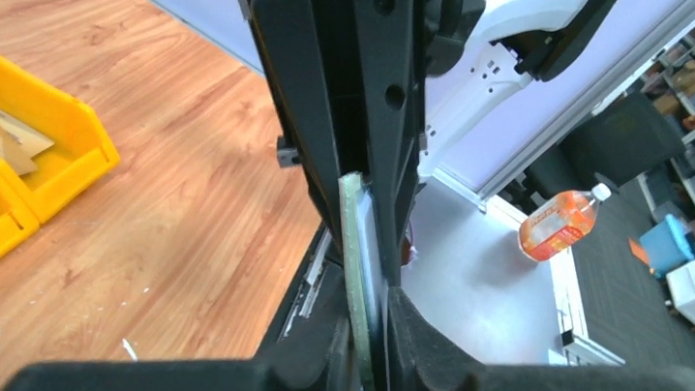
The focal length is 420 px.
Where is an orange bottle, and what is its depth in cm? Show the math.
Location: (556, 226)
Endpoints: (522, 249), (608, 189)
Size in pixels = sqrt((608 - 522)^2 + (249 - 189)^2) = 105 px
Real size: about 20.5 cm
Depth = focal length * real size / size in pixels = 420 * 20.5 / 105 = 82.0 cm
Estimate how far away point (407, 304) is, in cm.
11.9
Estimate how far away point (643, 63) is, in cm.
69.3
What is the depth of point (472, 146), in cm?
87.9
